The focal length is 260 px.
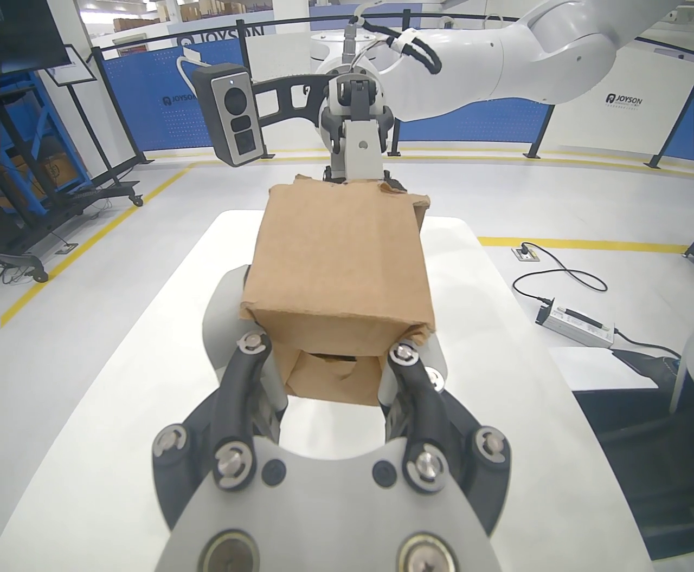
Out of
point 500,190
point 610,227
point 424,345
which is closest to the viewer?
point 424,345

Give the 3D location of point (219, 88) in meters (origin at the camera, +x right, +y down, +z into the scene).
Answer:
(-0.080, -0.144, 0.177)

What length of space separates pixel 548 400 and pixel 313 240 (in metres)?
0.361

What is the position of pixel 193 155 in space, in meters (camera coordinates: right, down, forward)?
(-1.608, -1.579, 2.936)

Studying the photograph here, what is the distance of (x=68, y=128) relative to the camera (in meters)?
2.096

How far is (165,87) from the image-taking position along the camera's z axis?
8.071 ft

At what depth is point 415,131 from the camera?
2.681 meters

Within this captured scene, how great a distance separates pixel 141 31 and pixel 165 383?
13.927ft

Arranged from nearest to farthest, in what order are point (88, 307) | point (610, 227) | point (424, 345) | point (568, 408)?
point (424, 345), point (568, 408), point (88, 307), point (610, 227)

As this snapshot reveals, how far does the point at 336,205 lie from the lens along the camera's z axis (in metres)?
0.111

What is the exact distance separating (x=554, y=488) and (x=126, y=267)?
6.429ft

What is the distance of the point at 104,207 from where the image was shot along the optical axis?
2.136 m

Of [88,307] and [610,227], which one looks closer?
[88,307]

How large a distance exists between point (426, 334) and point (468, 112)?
10.849 feet

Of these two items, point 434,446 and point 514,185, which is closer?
point 434,446

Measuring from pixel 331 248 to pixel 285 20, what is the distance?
3.128 metres

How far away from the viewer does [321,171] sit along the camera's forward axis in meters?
2.512

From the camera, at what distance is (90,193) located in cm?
190.0

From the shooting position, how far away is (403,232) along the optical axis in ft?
0.345

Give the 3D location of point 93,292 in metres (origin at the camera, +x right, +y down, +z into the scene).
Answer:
(-1.299, 0.009, 1.350)

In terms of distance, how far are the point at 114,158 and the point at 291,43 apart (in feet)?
7.177

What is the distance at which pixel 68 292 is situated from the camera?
53.45 inches
